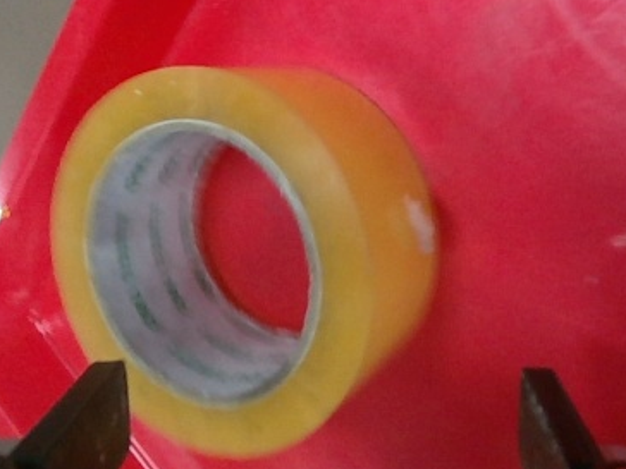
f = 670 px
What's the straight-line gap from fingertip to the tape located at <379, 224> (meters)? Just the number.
0.041

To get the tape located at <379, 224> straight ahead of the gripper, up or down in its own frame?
up

